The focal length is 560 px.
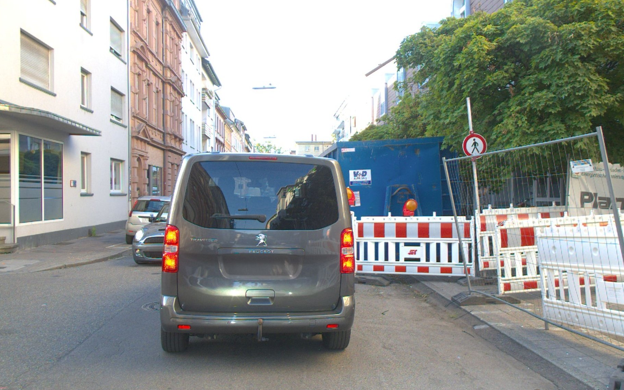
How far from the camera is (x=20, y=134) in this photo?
48.6 feet

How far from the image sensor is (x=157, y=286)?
921 cm

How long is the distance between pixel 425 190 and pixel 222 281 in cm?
731

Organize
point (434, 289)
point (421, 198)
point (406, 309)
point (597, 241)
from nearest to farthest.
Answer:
point (597, 241) < point (406, 309) < point (434, 289) < point (421, 198)

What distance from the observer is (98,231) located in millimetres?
20217

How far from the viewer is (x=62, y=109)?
17629 mm

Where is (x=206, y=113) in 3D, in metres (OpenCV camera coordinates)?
(-10.09, -7.48, 53.34)

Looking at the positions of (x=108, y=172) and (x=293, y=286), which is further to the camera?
(x=108, y=172)

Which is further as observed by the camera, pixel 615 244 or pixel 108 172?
pixel 108 172

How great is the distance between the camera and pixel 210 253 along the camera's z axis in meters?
4.92

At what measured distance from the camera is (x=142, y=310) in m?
7.20

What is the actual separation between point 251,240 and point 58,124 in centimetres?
1292

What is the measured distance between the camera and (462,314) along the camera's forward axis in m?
7.31

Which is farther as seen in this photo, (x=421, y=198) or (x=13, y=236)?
(x=13, y=236)

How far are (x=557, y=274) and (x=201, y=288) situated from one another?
3.87 metres

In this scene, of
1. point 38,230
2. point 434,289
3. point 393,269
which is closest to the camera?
point 434,289

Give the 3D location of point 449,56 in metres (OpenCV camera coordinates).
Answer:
(2.53, -2.44, 10.20)

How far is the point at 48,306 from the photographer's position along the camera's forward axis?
24.9ft

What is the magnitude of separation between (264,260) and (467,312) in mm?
3609

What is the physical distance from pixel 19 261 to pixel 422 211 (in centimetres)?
926

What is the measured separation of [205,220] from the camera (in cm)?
495

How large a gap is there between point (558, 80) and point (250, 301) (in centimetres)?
626

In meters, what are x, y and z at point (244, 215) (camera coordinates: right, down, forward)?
(-0.62, 0.18, 5.11)
